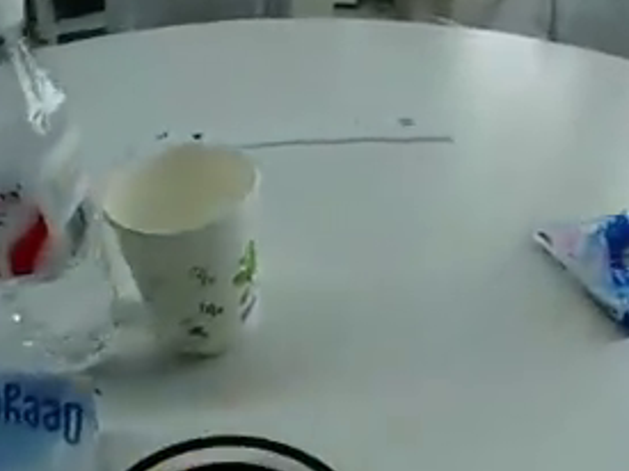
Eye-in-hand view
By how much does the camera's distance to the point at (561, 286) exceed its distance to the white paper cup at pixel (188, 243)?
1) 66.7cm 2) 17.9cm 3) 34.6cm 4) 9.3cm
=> 4
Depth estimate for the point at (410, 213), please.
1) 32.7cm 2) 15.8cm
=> 1
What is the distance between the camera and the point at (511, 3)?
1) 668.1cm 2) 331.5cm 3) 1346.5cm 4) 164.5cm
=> 4
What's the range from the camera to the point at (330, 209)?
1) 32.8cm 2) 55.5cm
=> 1
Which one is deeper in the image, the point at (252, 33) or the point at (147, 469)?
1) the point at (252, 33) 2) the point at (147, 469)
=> 1
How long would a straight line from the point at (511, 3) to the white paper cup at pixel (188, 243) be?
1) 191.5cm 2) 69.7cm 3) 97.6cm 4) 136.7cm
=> 1
